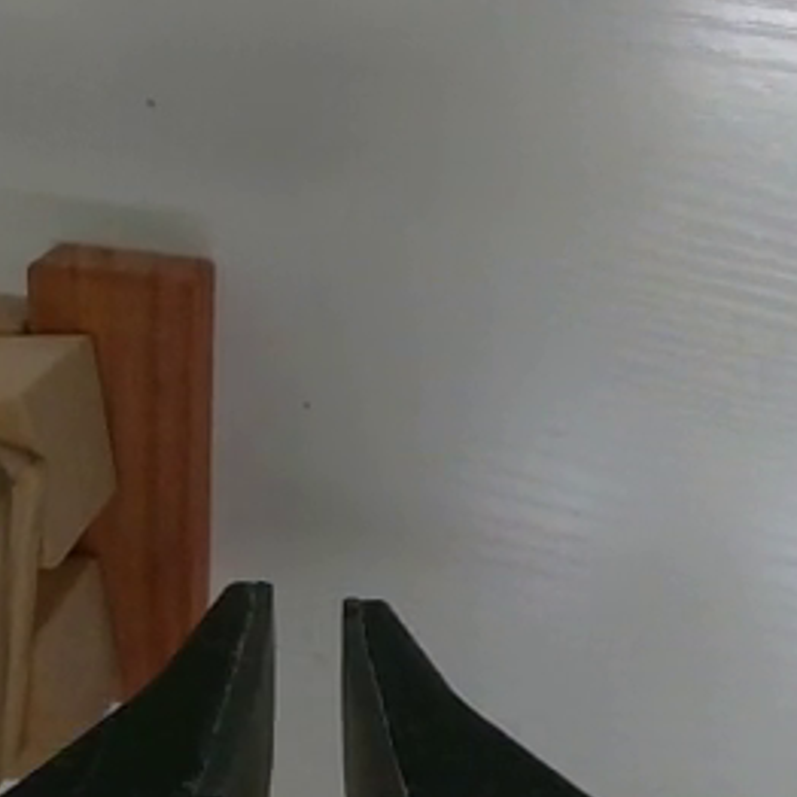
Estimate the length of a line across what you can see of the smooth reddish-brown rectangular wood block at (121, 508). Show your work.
Real size ≈ 8.2 cm
Edges: (121, 250), (121, 676)
Size in pixels = 676 − 250 = 426 px
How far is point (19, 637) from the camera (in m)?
0.184
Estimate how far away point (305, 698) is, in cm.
24.6
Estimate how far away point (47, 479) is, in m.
0.188
